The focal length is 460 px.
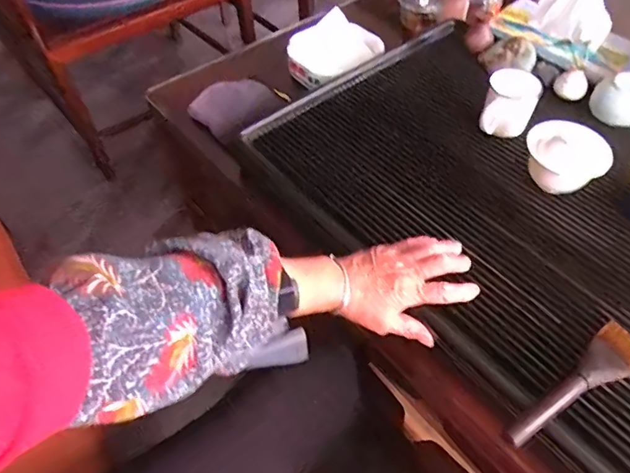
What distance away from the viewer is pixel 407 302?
0.479 meters

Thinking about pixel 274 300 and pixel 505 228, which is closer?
pixel 274 300

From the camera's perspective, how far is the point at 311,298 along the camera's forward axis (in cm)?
43.4

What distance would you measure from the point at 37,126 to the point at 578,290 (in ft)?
2.876

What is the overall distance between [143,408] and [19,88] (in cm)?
44.9

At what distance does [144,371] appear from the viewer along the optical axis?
29.4cm

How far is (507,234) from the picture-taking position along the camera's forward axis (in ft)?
2.713

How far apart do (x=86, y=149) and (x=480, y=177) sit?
0.671m

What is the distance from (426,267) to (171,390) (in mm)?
280

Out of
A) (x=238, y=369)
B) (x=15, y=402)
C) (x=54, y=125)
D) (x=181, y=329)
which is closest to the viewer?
(x=15, y=402)

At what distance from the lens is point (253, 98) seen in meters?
0.777

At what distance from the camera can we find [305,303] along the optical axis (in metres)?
0.430

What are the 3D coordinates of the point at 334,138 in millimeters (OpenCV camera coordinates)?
(33, -164, 781)

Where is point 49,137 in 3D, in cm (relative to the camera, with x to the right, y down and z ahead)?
(-40.4, -15.1, 70.2)

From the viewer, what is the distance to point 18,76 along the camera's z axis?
527 millimetres

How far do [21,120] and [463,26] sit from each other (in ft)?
2.313

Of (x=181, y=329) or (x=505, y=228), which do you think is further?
(x=505, y=228)

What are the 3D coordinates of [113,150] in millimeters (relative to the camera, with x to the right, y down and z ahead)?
(-344, -147, 790)

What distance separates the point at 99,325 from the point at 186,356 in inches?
3.18

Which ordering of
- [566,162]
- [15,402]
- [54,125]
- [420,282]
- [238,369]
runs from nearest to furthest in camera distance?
[15,402] < [238,369] < [420,282] < [566,162] < [54,125]

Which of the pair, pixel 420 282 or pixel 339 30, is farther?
pixel 339 30

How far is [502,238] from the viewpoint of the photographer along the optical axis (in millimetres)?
832

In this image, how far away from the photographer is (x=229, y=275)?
341mm
